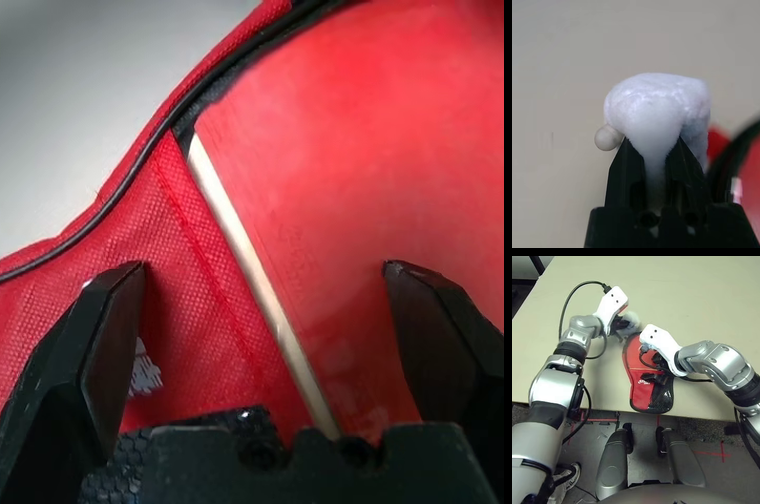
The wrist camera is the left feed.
How much distance separates the camera from the paddle near (x=362, y=158)?
12.7 centimeters
How much distance separates the camera from pixel (x=273, y=284)?
12.6 centimeters
How much distance separates the camera from pixel (x=242, y=343)?
12.3 centimeters
How much distance separates the camera from pixel (x=103, y=42)?
13.8 centimeters
How much distance separates the camera from pixel (x=280, y=41)?
13.2 centimeters
How much distance separates the camera from pixel (x=448, y=47)?
12.8 centimeters
What's the z-distance of pixel (x=106, y=150) from the camera?
13.3 centimeters
Where along the depth axis is pixel (x=463, y=270), counting from the camera?
12.4 centimeters
